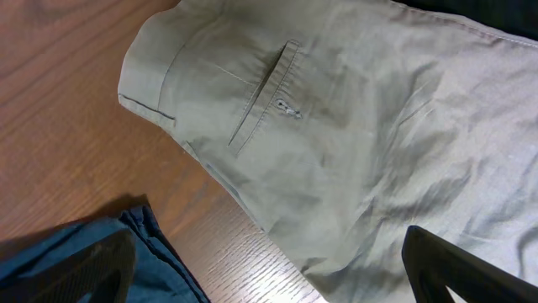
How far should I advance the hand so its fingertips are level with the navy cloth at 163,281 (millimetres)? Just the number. 135
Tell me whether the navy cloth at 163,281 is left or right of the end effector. left
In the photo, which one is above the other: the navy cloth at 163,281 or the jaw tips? the jaw tips
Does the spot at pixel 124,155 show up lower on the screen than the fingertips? no
